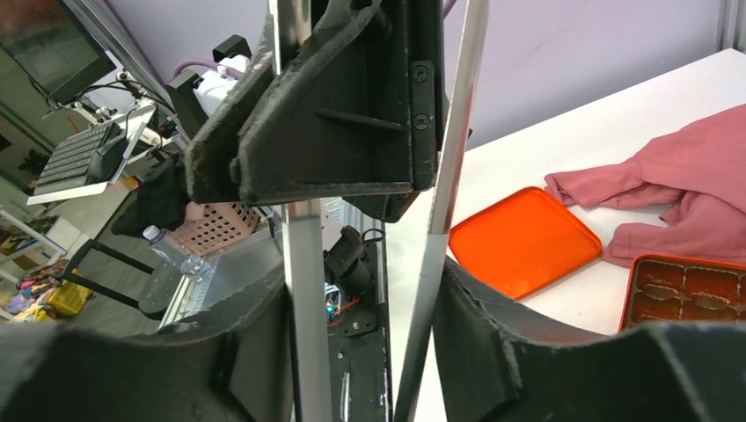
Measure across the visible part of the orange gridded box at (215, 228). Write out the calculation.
True size ≈ 18.6 cm
Opposite edges: (176, 229), (254, 228)
Apparent size = √((254 - 176)² + (229 - 228)²) = 78 px
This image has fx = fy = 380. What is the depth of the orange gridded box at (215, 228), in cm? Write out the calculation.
Distance from the camera = focal length × true size / apparent size = 380 × 18.6 / 78 = 90.6 cm
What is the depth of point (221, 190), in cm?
8.5
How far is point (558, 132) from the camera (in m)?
0.739
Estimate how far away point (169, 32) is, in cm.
69.6
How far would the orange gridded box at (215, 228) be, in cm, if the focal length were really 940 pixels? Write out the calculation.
Distance from the camera = focal length × true size / apparent size = 940 × 18.6 / 78 = 224.2 cm
